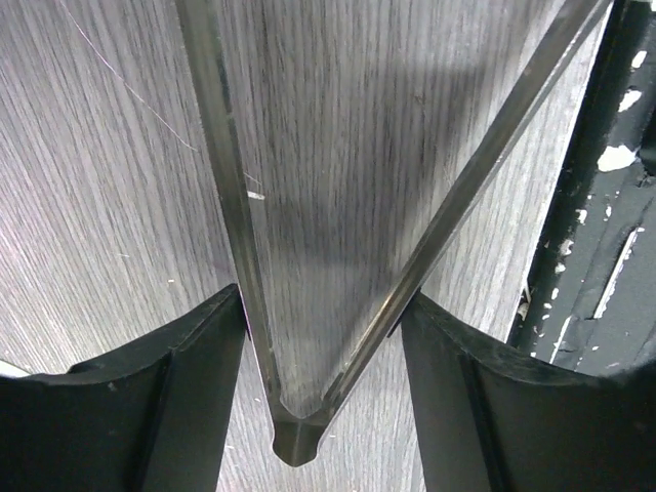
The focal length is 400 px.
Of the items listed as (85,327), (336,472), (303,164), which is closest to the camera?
(303,164)

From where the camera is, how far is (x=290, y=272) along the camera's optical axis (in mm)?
150

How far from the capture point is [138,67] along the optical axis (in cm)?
11.5

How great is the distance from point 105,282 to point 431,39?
0.149 meters

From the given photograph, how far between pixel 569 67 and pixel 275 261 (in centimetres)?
10.7

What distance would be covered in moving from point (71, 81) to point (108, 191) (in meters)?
0.036

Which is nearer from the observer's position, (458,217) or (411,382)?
(411,382)

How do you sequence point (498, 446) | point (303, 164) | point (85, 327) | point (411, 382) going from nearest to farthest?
point (498, 446)
point (411, 382)
point (303, 164)
point (85, 327)

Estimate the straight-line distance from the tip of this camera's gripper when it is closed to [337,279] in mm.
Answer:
8

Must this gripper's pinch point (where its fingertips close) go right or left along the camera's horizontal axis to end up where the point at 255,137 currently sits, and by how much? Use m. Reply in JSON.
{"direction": "left", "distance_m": 0.020}

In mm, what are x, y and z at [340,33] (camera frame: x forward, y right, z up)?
(105, 3, 56)

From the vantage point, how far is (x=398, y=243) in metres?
0.139

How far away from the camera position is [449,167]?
4.80 inches

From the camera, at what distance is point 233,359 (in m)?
0.105

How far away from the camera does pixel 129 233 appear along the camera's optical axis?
0.149 m

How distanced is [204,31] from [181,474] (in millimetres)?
107

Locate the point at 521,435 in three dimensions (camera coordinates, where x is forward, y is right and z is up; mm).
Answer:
(58, 28, -27)

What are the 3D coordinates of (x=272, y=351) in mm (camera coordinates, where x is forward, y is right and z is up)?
(173, -24, -44)

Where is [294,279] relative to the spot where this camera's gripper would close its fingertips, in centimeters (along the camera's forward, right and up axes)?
(0.3, -1.1, 0.5)

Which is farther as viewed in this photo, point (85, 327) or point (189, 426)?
point (85, 327)

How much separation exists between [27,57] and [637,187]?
0.185 m

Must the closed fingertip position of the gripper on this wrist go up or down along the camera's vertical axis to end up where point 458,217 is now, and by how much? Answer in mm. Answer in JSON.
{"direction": "up", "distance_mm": 26}

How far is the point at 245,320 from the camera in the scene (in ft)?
0.399

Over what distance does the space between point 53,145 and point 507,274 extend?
160mm

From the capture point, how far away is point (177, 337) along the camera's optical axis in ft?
0.308

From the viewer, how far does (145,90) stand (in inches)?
4.68
